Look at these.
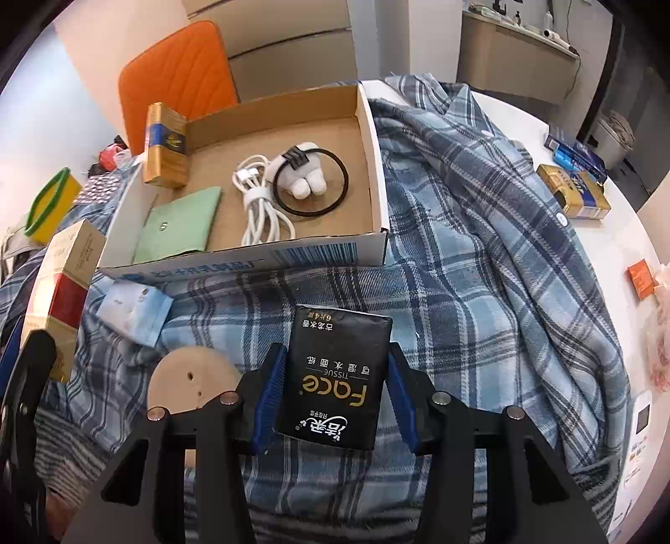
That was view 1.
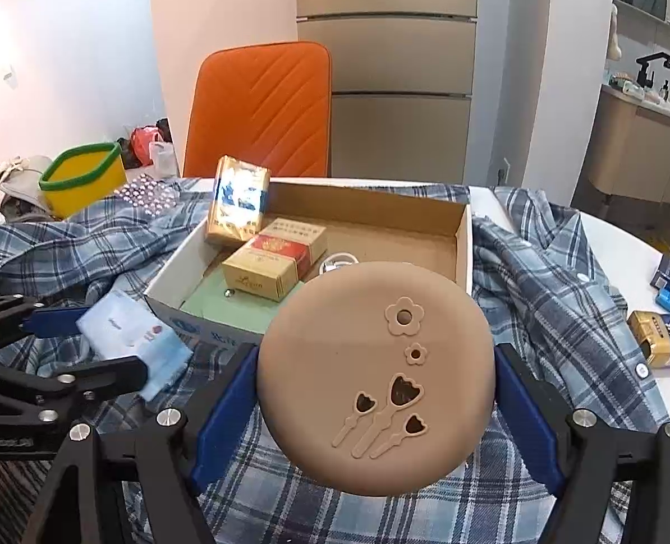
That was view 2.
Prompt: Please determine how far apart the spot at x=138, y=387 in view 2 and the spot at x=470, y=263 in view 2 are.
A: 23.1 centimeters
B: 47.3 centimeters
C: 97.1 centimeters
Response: A

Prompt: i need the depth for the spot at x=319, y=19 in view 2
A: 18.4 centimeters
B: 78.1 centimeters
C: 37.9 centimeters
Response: B

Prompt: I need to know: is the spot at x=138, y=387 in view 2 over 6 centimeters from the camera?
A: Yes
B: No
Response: A

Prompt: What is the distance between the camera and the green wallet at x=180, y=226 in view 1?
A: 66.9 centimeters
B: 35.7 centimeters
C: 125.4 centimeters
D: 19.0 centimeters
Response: D

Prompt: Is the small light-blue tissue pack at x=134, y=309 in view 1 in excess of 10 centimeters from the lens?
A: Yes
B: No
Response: A

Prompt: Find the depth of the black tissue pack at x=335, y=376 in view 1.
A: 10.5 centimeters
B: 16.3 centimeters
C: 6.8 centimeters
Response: A

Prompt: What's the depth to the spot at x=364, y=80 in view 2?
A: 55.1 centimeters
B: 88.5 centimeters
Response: B

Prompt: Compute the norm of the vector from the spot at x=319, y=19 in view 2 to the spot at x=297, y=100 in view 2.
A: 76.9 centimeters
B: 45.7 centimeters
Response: B

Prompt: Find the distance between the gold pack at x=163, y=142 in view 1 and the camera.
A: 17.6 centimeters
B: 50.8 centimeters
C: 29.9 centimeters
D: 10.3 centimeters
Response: A

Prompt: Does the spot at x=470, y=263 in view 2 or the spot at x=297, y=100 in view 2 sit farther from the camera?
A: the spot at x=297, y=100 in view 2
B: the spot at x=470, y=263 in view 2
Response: A

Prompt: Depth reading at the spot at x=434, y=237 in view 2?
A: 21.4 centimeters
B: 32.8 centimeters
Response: B

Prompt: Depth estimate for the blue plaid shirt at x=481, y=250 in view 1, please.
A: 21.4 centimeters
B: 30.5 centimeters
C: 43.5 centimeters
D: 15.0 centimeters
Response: D

